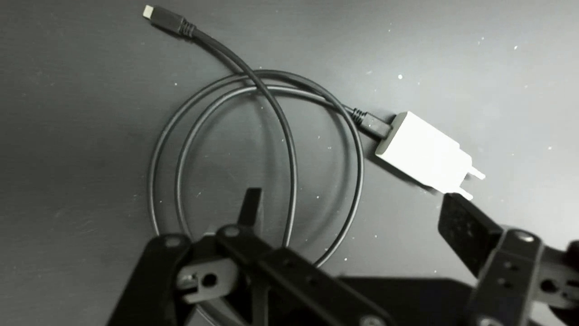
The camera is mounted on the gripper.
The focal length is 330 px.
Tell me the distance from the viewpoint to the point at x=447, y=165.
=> 25.2 cm.
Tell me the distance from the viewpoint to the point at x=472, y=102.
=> 27.0 cm.
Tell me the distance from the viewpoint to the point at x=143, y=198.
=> 25.1 cm.
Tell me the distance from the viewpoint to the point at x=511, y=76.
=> 27.2 cm.
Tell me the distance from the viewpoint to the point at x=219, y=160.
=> 25.3 cm.
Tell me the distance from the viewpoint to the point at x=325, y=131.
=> 25.8 cm.
